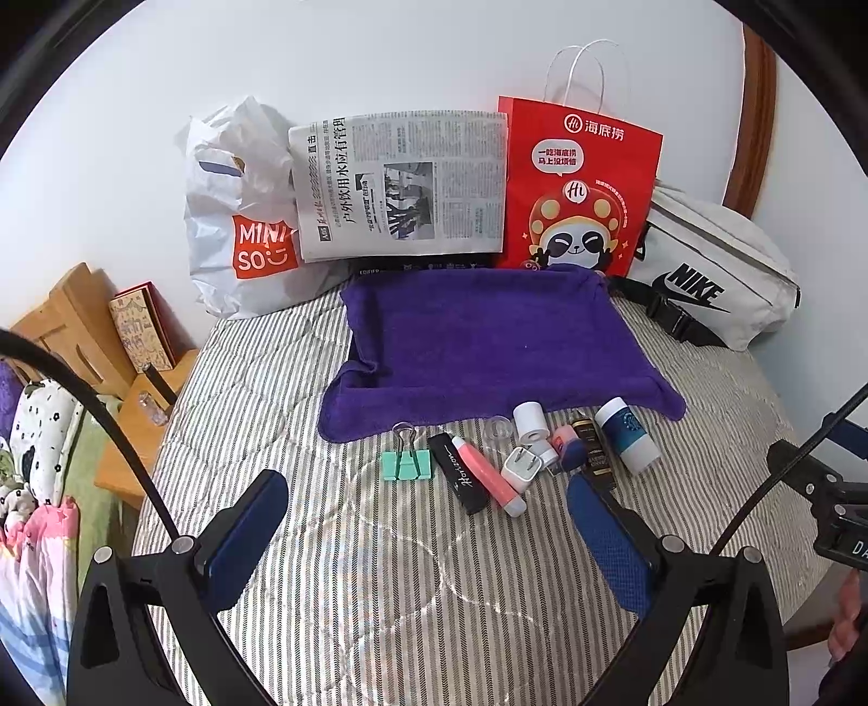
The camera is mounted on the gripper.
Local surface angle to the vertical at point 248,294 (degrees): 14 deg
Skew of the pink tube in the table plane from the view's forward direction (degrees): 38 deg
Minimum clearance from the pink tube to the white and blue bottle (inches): 4.1 inches
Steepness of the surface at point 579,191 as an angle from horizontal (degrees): 79 deg
